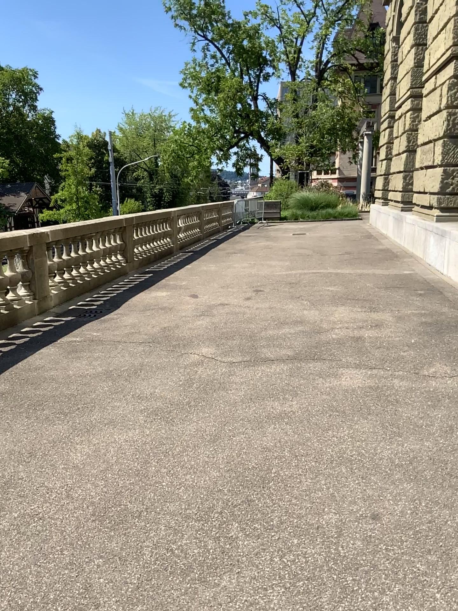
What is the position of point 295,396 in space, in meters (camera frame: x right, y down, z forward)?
(0.49, 0.70, 3.63)

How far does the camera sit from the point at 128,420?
335 centimetres

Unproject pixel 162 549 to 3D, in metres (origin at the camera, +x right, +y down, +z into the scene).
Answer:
(-0.28, 1.05, 2.14)

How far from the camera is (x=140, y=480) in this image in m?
2.66

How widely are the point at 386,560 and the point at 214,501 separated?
0.81 m

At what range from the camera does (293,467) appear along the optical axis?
272cm

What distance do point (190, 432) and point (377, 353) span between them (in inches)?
82.5

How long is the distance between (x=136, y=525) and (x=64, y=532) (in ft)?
1.03

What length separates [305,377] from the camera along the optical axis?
4.00m

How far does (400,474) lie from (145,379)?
213 centimetres

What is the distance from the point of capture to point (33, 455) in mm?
2967

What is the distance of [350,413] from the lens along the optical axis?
337 centimetres

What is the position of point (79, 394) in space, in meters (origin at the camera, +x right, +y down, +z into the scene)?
(-1.14, 0.72, 3.86)

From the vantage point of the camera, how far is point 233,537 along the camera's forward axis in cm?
219

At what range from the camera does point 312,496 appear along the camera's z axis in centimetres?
247

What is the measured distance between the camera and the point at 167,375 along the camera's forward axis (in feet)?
13.6

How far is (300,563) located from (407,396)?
193 centimetres
